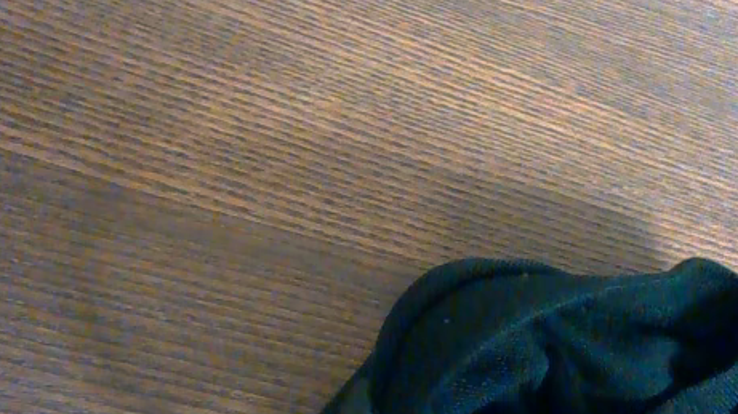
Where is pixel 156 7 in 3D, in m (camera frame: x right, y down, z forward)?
(-0.057, -0.054, 0.144)

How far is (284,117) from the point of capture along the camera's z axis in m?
0.141

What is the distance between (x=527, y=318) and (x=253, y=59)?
9.8 centimetres

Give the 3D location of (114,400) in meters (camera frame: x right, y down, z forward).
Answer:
(-0.056, 0.043, 0.116)

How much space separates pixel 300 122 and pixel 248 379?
0.067 m

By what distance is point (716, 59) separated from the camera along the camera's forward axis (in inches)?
6.74

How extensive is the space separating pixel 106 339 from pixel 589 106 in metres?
0.147

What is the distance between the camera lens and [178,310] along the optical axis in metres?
0.124

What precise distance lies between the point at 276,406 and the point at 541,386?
0.218 ft

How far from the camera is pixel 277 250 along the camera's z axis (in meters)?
0.131

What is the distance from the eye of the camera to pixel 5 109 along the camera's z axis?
5.13 inches

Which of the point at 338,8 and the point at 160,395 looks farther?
the point at 338,8

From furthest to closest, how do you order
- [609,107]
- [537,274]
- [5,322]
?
1. [609,107]
2. [537,274]
3. [5,322]

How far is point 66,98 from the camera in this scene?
133 mm

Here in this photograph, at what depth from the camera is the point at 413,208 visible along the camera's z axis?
0.459 ft

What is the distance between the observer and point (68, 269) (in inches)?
4.82

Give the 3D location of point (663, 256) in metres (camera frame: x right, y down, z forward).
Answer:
(0.087, 0.015, 0.148)

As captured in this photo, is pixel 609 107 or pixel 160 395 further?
pixel 609 107

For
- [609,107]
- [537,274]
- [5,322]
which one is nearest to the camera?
[5,322]

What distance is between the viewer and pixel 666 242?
0.149 meters

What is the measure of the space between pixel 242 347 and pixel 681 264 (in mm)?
121

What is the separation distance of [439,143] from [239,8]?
67mm
